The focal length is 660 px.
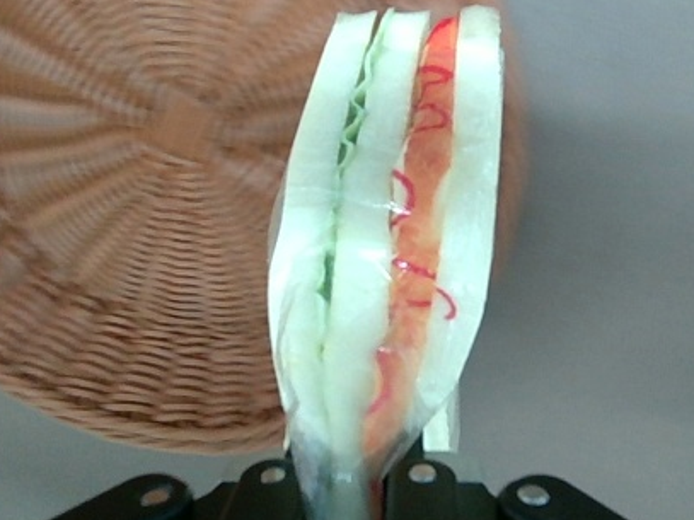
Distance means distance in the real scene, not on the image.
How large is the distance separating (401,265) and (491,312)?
20.4 centimetres

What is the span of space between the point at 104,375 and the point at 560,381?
226mm

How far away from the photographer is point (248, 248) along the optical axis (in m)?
0.33

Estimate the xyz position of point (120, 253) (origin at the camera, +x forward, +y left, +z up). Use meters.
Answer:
(0.340, 0.111, 0.004)

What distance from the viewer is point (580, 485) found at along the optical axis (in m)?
0.36

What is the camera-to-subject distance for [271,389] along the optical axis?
320mm

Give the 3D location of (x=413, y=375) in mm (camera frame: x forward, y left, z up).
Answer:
(134, -14, -23)

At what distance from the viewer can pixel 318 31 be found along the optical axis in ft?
0.93

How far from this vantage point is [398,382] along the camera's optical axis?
0.437 feet

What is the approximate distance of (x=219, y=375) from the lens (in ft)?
1.10

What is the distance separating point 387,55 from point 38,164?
0.23 m

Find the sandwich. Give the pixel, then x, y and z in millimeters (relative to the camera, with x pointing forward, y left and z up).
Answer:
[387, 253], at (138, -9, 2)

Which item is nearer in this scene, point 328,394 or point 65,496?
point 328,394

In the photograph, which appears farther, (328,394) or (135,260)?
(135,260)

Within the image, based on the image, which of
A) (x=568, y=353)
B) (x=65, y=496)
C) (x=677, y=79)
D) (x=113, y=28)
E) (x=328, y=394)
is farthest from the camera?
(x=65, y=496)

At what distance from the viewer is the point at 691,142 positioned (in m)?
0.28

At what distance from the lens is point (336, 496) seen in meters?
0.13

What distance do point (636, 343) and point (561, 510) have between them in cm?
24.4
